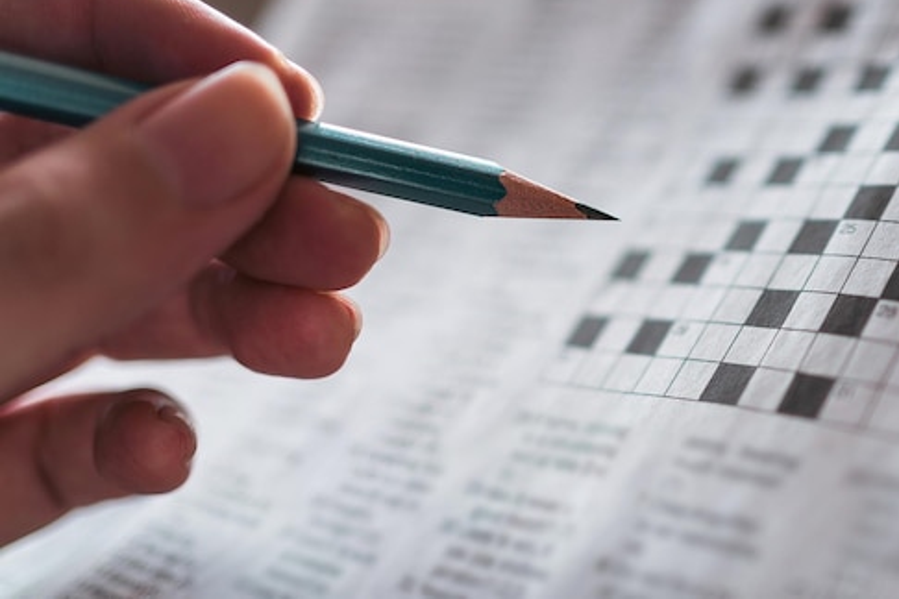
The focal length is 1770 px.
[request] Looking at this photo, what's the depth of the teal pencil barrel near (398, 169) in cm? Roughly is fine. Don't use digits.
[reply] twenty-six centimetres
